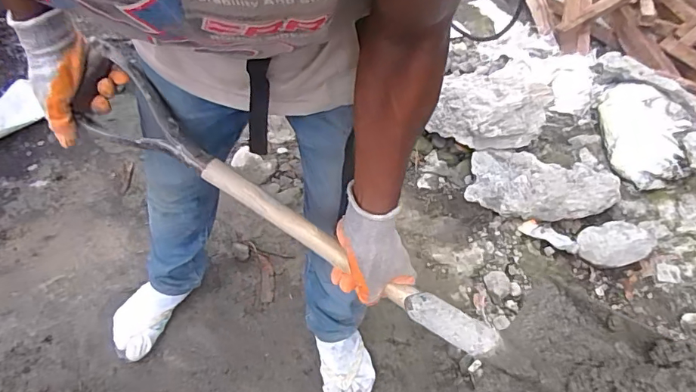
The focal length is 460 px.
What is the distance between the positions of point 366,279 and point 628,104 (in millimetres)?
1221

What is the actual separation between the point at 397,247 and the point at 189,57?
0.332 meters

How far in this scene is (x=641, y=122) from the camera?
4.266ft

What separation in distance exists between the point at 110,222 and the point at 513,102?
1109mm

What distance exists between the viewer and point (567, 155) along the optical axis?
1.320m

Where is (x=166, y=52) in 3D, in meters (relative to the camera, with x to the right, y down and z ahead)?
(-0.217, -0.171, 0.545)

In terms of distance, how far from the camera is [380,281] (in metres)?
0.522

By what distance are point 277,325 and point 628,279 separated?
86.7 centimetres

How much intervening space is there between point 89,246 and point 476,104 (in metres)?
1.048

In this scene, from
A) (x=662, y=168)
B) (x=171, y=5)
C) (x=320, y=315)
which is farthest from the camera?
(x=662, y=168)

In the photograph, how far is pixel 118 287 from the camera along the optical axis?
106.4 centimetres

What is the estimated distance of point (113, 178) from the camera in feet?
4.059

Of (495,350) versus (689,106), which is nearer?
(495,350)

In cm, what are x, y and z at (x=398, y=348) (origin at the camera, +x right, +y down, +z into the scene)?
(11.1, 33.3, 99.9)

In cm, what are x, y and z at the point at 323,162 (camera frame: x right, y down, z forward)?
(-3.3, -4.4, 60.4)

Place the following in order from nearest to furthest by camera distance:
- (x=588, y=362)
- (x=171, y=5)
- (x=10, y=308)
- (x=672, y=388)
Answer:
(x=171, y=5)
(x=672, y=388)
(x=588, y=362)
(x=10, y=308)

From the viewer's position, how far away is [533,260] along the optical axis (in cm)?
114.8

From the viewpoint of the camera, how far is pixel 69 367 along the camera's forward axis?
940 mm

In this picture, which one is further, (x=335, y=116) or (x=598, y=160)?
(x=598, y=160)

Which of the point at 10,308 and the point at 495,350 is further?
the point at 10,308

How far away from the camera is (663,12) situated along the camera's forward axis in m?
1.969

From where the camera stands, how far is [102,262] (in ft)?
3.580

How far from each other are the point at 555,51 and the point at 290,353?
4.688ft
